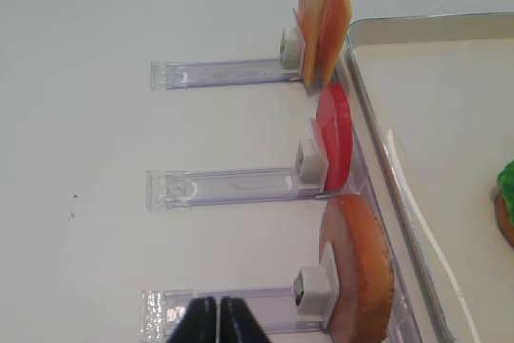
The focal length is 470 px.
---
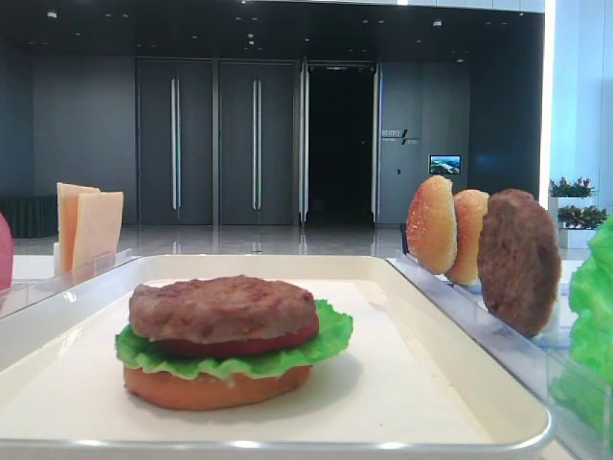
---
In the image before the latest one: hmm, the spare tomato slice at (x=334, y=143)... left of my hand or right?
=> right
